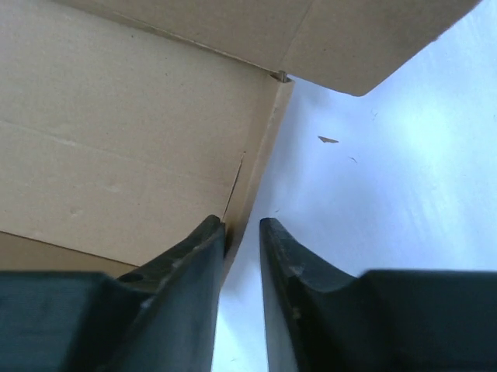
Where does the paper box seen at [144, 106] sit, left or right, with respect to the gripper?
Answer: The answer is left.
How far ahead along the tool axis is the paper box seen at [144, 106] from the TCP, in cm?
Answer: About 4.0 centimeters.
